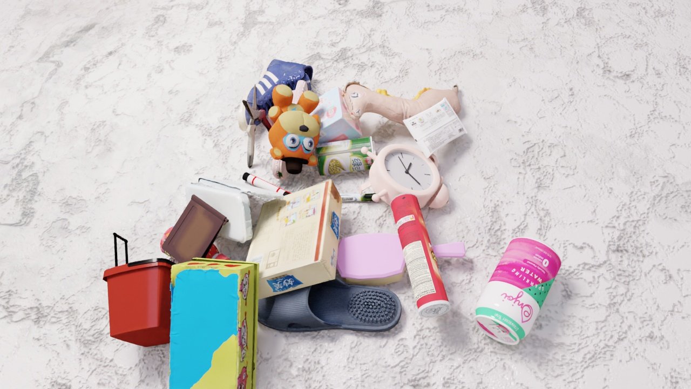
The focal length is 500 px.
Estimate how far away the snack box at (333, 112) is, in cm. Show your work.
Edges: (333, 88), (347, 139)
Physical size ≈ 11.4 cm
Size in pixels = √((347 - 333)² + (139 - 88)²) = 53 px
Depth = focal length × physical size / size in pixels = 500 × 11.4 / 53 = 107.5 cm
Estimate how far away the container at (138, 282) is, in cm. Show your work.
Edges: (126, 239), (120, 340)
Physical size ≈ 17.7 cm
Size in pixels = √((126 - 120)² + (340 - 239)²) = 101 px
Depth = focal length × physical size / size in pixels = 500 × 17.7 / 101 = 87.6 cm
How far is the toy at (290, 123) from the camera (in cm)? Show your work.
Edges: (288, 86), (288, 173)
Physical size ≈ 17.2 cm
Size in pixels = 173 - 86 = 87 px
Depth = focal length × physical size / size in pixels = 500 × 17.2 / 87 = 98.9 cm
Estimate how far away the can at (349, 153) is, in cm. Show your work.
Edges: (317, 159), (375, 151)
Physical size ≈ 12.0 cm
Size in pixels = √((375 - 317)² + (159 - 151)²) = 59 px
Depth = focal length × physical size / size in pixels = 500 × 12.0 / 59 = 101.7 cm
